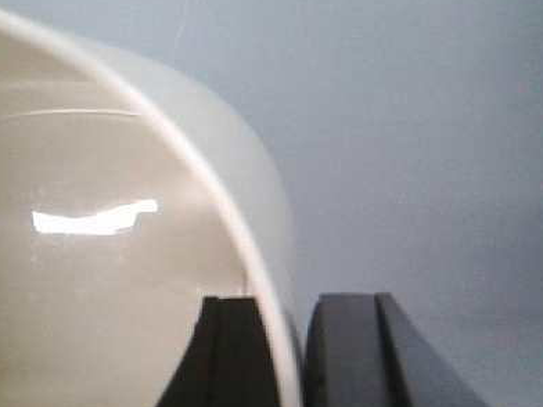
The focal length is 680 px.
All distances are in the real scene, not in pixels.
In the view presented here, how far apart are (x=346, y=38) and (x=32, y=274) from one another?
3.363 ft

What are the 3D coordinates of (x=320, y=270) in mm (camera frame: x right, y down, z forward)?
(76, 103, 1059)

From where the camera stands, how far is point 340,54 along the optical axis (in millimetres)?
1136

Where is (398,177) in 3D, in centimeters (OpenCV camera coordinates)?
(20.1, -4.1, 107.9)

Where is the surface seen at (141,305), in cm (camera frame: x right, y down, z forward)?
(-3.3, 2.6, 17.9)

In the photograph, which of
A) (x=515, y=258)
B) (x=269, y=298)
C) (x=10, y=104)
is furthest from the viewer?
(x=515, y=258)

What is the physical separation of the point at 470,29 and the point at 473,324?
484 mm

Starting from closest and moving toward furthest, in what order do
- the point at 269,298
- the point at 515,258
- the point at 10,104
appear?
the point at 269,298
the point at 10,104
the point at 515,258

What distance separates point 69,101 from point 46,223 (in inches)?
1.38

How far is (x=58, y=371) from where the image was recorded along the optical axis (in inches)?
6.88

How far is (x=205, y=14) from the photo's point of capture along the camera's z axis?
1178 mm

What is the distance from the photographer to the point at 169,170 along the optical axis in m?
0.173

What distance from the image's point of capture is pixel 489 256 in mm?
1040

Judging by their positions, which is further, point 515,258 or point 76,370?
point 515,258

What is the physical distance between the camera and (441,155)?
1.080 metres

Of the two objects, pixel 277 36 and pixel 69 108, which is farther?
pixel 277 36

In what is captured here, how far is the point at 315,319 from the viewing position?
0.345 ft

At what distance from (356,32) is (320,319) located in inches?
43.01

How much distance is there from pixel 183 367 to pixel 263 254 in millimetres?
19

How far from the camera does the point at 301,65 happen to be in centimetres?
113.8

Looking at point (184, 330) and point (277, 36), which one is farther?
point (277, 36)

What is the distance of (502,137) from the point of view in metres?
1.079

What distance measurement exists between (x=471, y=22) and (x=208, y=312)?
112.5 centimetres
